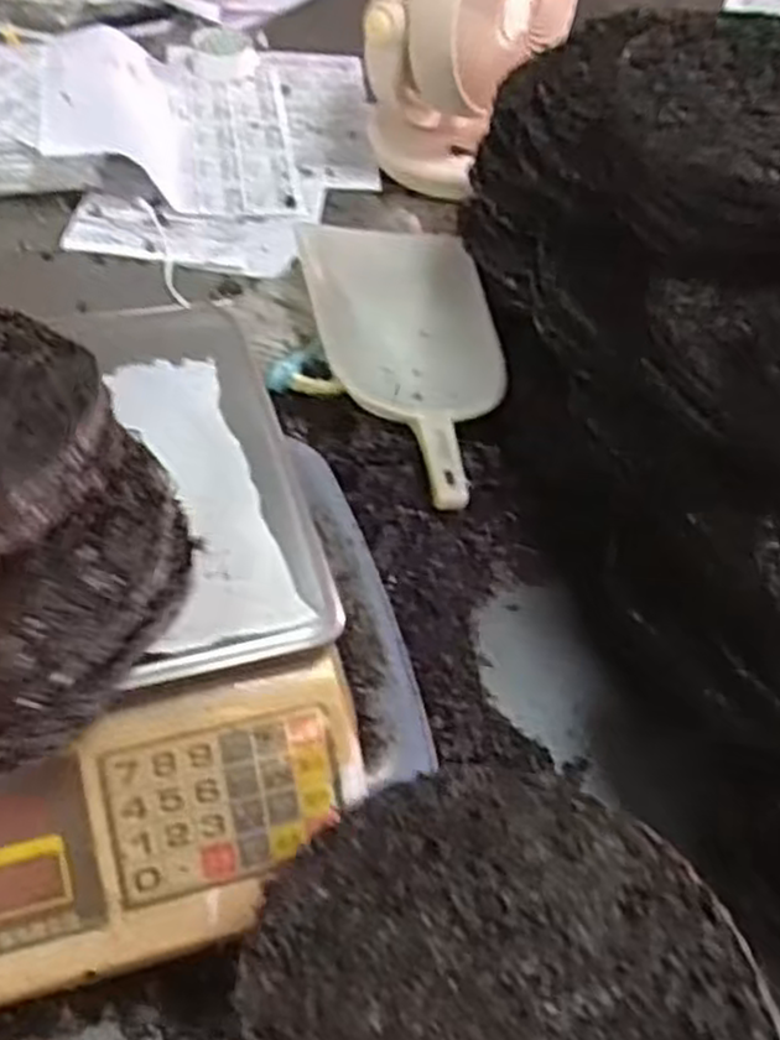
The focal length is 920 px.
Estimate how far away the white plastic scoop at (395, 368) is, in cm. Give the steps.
Endpoints: (367, 230), (459, 510)
Actual size ~ 27.7 cm
Size in pixels = sqrt((459 - 367)**2 + (510 - 230)**2) = 295 px
Distance = focal length * actual size / size in pixels = 920 * 27.7 / 295 = 86.4 cm
